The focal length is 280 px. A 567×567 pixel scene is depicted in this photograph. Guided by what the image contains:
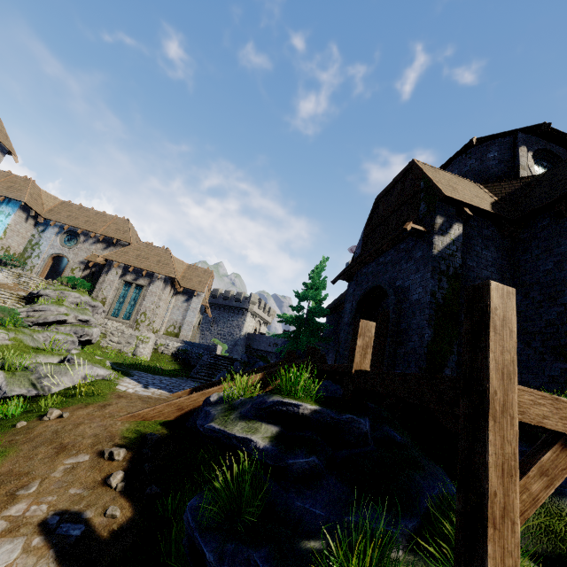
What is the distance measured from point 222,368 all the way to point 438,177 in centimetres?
1638

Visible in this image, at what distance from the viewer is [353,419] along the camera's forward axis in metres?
4.45

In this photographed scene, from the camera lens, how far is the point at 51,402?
7.54 meters

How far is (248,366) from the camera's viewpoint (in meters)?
12.1

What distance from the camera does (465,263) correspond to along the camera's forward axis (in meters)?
8.96

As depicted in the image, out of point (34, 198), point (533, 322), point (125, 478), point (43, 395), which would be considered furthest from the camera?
point (34, 198)

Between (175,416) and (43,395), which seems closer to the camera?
(175,416)

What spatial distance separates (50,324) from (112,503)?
18.1 m

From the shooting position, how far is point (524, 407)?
2785mm

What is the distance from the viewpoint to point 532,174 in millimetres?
11914

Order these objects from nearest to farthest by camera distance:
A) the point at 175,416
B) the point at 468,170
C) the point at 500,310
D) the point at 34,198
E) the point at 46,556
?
the point at 500,310 < the point at 46,556 < the point at 175,416 < the point at 468,170 < the point at 34,198

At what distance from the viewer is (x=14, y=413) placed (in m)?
7.27

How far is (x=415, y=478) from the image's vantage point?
378 cm

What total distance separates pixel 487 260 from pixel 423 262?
2248mm

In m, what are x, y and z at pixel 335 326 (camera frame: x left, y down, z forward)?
(-4.20, 3.48, 22.95)

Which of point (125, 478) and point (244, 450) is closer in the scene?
point (244, 450)

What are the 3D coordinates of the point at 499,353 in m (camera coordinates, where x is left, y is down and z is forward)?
(-2.18, 0.71, 2.86)

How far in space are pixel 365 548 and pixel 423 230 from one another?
8176 millimetres

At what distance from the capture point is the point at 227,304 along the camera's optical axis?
52344 millimetres

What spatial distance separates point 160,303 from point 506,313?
27542mm

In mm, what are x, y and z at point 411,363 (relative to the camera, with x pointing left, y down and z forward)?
(-3634, 2276, 8047)

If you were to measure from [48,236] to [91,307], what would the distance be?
485 inches

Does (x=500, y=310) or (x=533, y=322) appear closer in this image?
(x=500, y=310)
